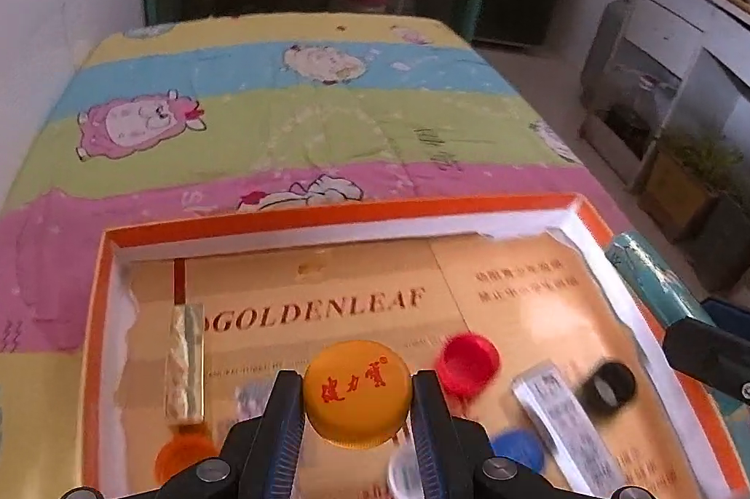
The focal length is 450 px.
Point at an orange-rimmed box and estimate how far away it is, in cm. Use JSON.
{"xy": [499, 217], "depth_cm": 27.7}
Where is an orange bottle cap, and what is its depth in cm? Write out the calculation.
Pixel: (358, 388)
Endpoints: (303, 394), (411, 394)
Size in pixels = 411 − 303 = 108 px
True size ≈ 2.8 cm
Depth = focal length × true size / size in pixels = 450 × 2.8 / 108 = 11.7 cm
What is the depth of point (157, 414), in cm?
18.3
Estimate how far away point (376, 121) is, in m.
0.37
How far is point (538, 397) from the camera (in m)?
0.20
